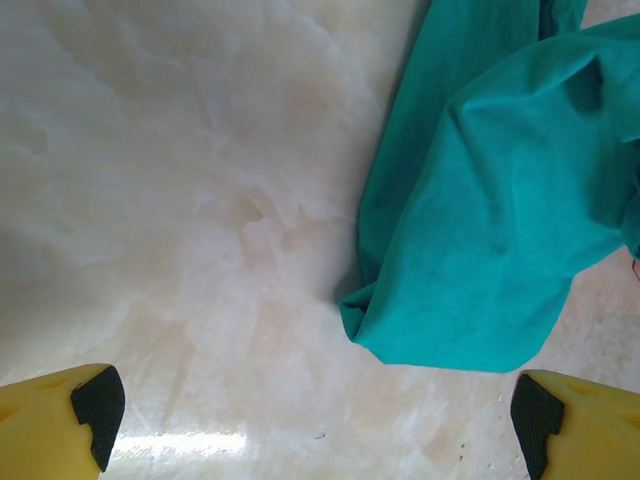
Input: How much distance separates the camera from the spot at <392, 396>?
a. 45.1 centimeters b. 20.9 centimeters
Output: b.
Input: How much distance separates the camera from the spot at <408, 225>?
a. 67.0 centimeters b. 15.7 centimeters c. 32.4 centimeters
Output: b.
Input: How much distance separates the camera from the spot at <187, 98>?
a. 2.2 centimeters b. 3.9 centimeters c. 6.9 centimeters d. 12.3 centimeters
Output: d.
Input: How much distance separates the camera from the spot at <587, 320>?
a. 39.5 centimeters b. 73.2 centimeters
Output: a.
Input: How much distance separates the camera from the spot at <407, 138>?
a. 17.5 centimeters b. 9.7 centimeters c. 31.7 centimeters
Output: a.
Input: How much distance separates the camera from the spot at <620, 344>?
a. 92.7 centimeters b. 48.3 centimeters
Output: b.
